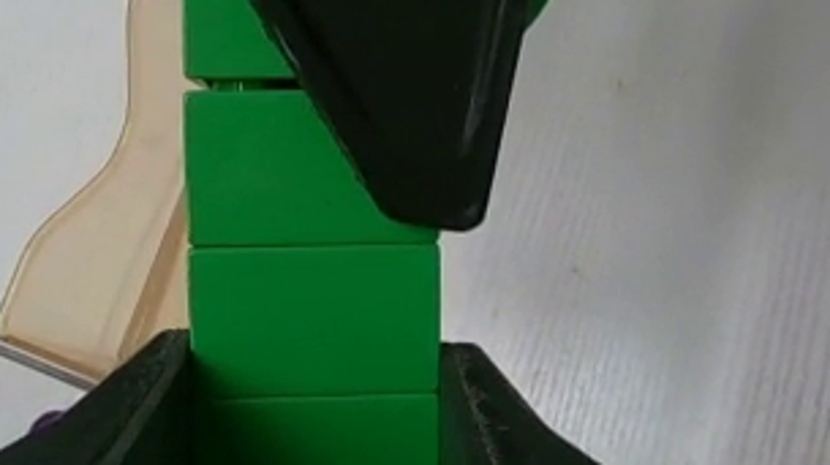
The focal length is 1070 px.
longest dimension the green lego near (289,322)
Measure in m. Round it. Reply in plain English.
I'd say 0.03 metres.
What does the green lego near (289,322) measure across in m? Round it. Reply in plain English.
The green lego near (289,322): about 0.02 metres.
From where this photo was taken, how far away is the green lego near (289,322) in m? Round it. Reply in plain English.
It's roughly 0.13 metres from the lens.
